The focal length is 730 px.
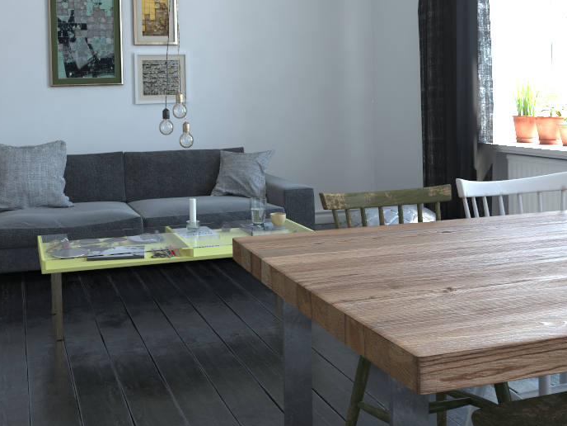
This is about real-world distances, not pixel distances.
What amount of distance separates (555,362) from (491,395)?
165cm

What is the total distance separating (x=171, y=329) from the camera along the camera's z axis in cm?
360

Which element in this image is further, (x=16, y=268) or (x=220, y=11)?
(x=220, y=11)

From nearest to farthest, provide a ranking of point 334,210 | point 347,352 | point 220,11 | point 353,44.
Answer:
point 334,210
point 347,352
point 220,11
point 353,44

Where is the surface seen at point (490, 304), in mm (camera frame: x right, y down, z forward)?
(402, 173, 1487)

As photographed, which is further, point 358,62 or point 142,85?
point 358,62

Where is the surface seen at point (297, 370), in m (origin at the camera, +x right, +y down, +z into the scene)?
(0.03, 0.43, 2.09)

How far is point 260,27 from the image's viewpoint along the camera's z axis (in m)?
5.90

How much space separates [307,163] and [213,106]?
964mm

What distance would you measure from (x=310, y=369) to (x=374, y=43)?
4602mm

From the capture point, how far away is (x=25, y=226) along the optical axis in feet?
14.4

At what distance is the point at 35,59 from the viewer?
5.31 meters

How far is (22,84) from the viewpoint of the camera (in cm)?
531

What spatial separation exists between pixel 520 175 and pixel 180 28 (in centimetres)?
279

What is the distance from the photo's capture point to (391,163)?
617cm

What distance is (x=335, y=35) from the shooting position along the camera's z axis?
6.15m

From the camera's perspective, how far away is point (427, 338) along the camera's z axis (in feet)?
4.20

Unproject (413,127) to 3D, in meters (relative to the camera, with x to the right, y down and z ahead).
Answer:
(1.02, -0.68, 5.78)

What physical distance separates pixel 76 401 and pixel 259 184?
2.72m

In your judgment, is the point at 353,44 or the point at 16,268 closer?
the point at 16,268

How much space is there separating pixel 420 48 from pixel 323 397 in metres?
3.24

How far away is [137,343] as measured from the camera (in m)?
3.41

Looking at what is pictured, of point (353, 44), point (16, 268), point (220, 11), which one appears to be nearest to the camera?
point (16, 268)
